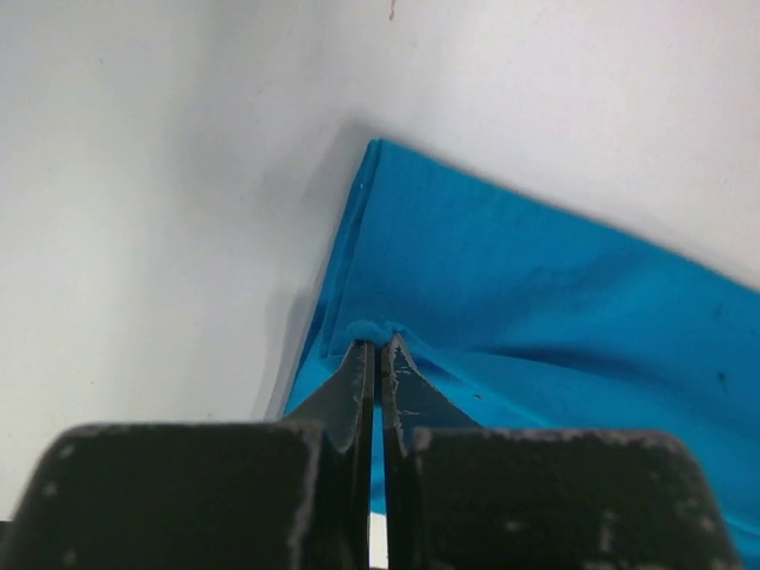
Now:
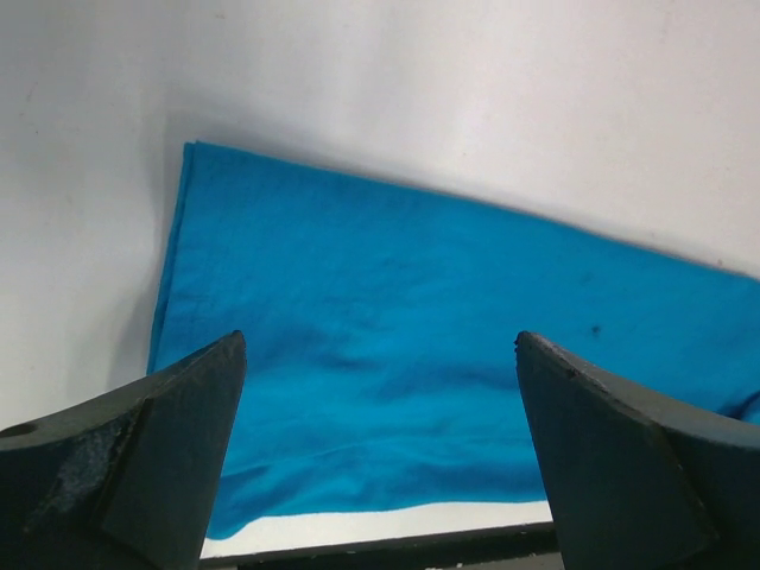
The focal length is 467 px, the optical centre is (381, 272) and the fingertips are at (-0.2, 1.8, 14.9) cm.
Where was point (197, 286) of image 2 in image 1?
[380, 252]
